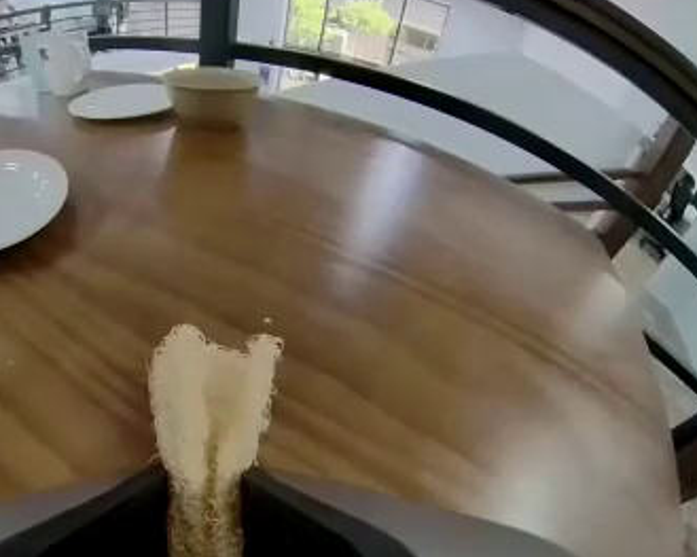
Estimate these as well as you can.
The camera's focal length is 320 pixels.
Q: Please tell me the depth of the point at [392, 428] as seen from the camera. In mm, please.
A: Around 139 mm.
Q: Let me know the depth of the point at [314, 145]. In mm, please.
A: The point at [314, 145] sits about 342 mm away.
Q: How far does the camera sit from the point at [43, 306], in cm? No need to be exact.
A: Estimated at 11 cm.
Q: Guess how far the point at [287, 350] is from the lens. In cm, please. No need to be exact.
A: That's 15 cm.
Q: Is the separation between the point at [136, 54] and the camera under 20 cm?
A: no
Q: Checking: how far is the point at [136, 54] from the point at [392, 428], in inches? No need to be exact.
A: Estimated: 31 in.
